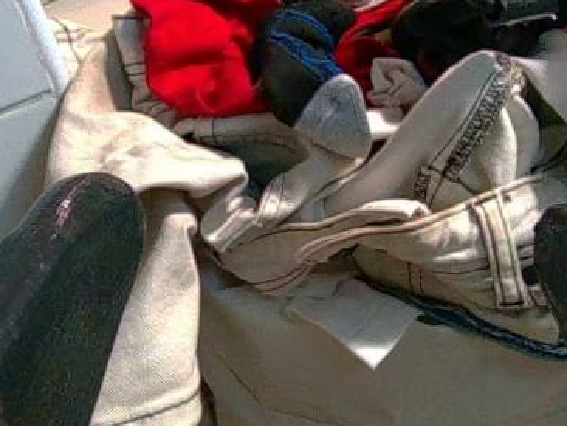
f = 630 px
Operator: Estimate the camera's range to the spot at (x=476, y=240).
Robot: The depth is 265 millimeters.
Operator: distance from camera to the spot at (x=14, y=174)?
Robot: 330 millimeters from the camera.
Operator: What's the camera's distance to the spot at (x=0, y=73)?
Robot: Maybe 305 millimeters.
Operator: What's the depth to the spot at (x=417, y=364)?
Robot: It's about 305 millimeters away.
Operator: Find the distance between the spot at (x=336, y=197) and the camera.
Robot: Depth: 299 millimeters.
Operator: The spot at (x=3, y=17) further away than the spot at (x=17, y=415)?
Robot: yes
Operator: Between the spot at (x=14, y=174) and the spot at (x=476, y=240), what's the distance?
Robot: Approximately 236 millimeters.
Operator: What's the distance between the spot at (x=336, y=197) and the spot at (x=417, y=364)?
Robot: Roughly 89 millimeters.
